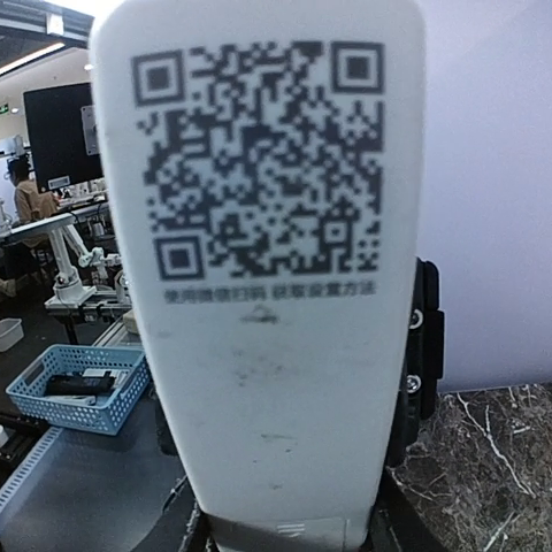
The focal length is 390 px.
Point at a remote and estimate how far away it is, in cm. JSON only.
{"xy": [260, 121], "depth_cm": 3.8}
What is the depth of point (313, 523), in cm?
6.9
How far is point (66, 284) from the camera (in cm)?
122.9
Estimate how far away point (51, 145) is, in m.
0.717
